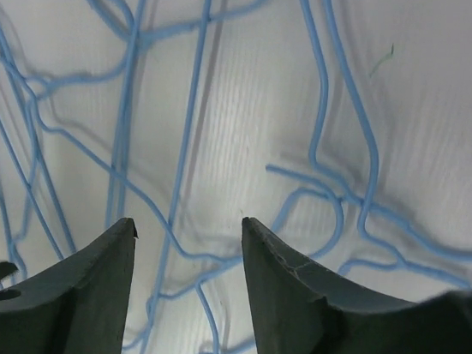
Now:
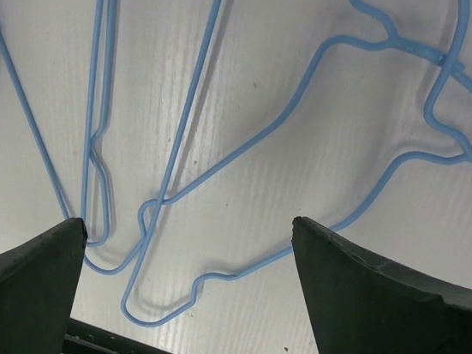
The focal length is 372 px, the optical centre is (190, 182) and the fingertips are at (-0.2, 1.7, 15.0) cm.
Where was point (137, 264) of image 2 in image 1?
[144, 343]
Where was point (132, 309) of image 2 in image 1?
out of view
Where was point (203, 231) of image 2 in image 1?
[199, 320]
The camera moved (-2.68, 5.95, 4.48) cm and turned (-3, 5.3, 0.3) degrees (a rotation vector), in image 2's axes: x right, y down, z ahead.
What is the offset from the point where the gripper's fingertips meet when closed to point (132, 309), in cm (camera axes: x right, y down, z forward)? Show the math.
Match in image 1: out of view, so can't triangulate
Estimated depth: about 28.6 cm
Right of the camera = (x - centre x) * depth / focal length = (132 - 190) * 28.6 / 372 = -4.5 cm
Down from the camera = (y - centre y) * depth / focal length = (309 - 182) * 28.6 / 372 = 9.8 cm
Offset = (right, down, depth) - fingertips = (-4.5, 9.8, 28.6) - (-0.2, 1.7, 15.0) = (-4.3, 8.1, 13.6) cm
Between the fingers? no
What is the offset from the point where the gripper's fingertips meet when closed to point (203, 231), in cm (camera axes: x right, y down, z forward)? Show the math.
Match in image 1: (199, 320)
Lens distortion: small
Without the rotation = (199, 320) rotated by (3, -5.3, -0.3) degrees = (165, 299)
Disparity in y = 299 - 231 = 68 px
Pixels from centre = 299 - 182 = 117 px
Depth = (focal length * move down - pixels from centre * move ahead) / disparity = (372 * 5.95 - 117 * 4.48) / 68 = (2213.4 - 524.16) / 68 = 1689.24 / 68 = 24.8 cm
Right of the camera = (x - centre x) * depth / focal length = (203 - 190) * 24.8 / 372 = 0.9 cm
Down from the camera = (y - centre y) * depth / focal length = (231 - 182) * 24.8 / 372 = 3.3 cm
Offset = (right, down, depth) - fingertips = (0.9, 3.3, 24.8) - (-0.2, 1.7, 15.0) = (1.1, 1.6, 9.8) cm
Between the fingers? no
